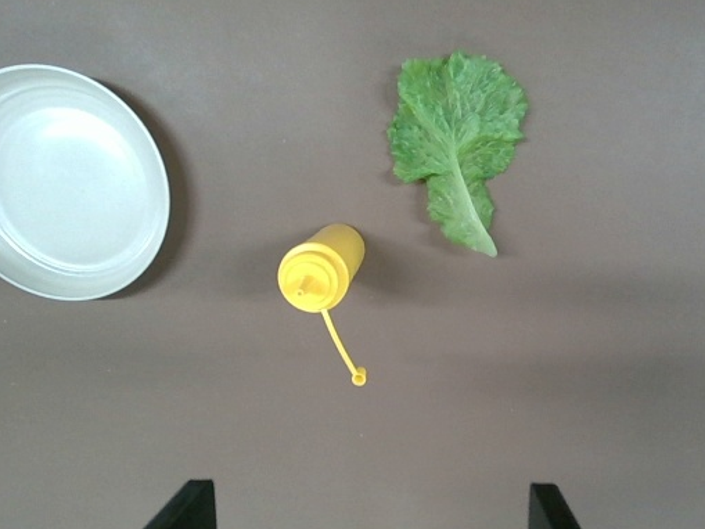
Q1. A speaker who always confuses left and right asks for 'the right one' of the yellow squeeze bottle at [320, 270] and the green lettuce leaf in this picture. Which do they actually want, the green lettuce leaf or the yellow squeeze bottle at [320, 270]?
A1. the yellow squeeze bottle

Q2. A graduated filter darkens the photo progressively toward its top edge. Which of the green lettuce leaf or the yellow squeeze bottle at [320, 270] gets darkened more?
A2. the green lettuce leaf

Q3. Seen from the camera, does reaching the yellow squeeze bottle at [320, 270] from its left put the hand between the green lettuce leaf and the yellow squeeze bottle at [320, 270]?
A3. no

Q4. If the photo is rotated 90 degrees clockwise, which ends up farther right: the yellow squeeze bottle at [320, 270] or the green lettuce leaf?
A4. the green lettuce leaf

